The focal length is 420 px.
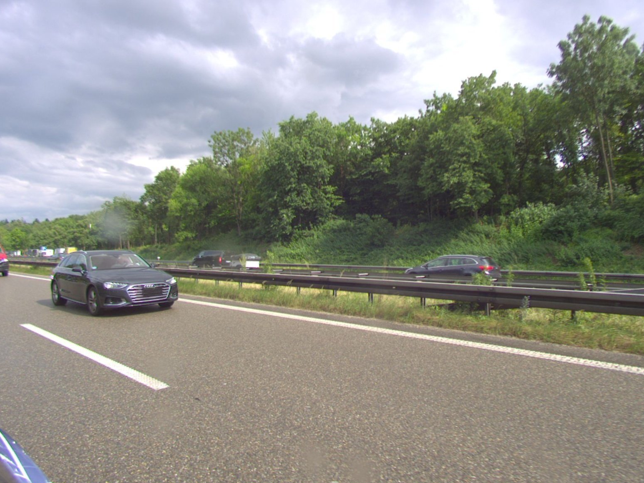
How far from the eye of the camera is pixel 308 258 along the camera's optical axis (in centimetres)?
4578

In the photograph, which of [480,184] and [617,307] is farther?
[480,184]

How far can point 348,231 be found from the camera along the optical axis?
46671mm

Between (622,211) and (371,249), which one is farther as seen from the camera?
(371,249)

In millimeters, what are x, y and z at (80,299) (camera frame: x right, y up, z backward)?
(-5626, -1305, -9954)

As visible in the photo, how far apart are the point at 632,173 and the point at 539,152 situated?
13.4 metres

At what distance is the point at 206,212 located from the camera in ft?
246

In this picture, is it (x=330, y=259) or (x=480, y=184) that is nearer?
(x=480, y=184)

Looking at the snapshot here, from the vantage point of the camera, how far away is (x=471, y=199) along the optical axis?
33.7 meters

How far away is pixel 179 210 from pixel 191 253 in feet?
21.5

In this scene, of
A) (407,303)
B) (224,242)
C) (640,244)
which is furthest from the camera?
(224,242)

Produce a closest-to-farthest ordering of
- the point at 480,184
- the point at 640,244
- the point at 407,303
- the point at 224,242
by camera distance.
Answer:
1. the point at 407,303
2. the point at 640,244
3. the point at 480,184
4. the point at 224,242

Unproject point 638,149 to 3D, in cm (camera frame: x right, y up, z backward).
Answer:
(3120, 884, -3974)

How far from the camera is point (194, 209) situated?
206 ft

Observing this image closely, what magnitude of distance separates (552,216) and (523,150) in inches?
908

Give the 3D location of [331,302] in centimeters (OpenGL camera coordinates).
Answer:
(23, -136, -959)

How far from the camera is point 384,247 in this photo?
3970 cm

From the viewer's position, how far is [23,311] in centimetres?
1065

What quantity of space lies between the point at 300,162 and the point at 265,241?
42.6 ft

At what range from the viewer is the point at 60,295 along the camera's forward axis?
10.9m

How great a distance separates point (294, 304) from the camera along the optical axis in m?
10.0

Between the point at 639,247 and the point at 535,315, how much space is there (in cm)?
2541

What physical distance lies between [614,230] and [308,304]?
28770 mm
